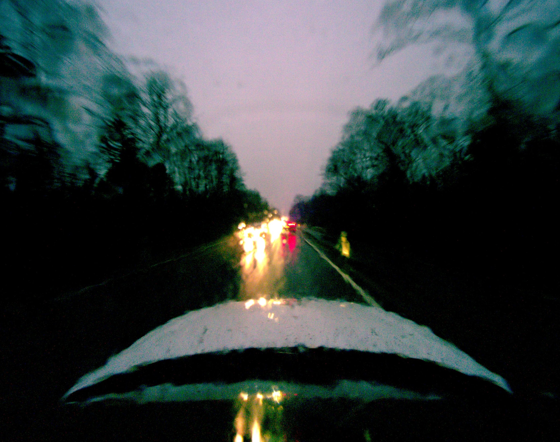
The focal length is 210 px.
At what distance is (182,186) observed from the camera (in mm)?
35371

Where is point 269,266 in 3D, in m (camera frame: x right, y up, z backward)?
(-0.47, -1.55, -7.07)

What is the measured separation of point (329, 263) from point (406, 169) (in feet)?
62.8

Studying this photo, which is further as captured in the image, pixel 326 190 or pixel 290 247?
pixel 326 190

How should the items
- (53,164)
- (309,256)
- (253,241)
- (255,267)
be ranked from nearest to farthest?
1. (255,267)
2. (309,256)
3. (53,164)
4. (253,241)

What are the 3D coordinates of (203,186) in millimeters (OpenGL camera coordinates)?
(-12520, 5122, -32518)

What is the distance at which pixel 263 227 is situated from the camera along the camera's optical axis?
912 inches

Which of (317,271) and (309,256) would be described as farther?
(309,256)

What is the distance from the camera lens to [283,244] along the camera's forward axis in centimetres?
2388

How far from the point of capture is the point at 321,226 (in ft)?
191

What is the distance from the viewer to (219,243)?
15980 millimetres

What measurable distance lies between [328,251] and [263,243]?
1286 centimetres

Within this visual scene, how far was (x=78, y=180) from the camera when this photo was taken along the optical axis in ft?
36.9

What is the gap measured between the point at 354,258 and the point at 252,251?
16.0 ft

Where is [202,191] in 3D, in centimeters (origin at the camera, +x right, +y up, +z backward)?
(-1251, 429, -3242)

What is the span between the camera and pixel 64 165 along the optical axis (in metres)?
12.4

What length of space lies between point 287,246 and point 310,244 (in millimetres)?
9680

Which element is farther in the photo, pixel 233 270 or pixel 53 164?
pixel 53 164

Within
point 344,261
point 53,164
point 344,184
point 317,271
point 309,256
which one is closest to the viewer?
point 317,271

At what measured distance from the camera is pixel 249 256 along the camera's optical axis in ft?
30.8

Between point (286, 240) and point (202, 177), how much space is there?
694 inches

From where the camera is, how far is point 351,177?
32.7 meters

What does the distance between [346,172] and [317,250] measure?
13373 mm
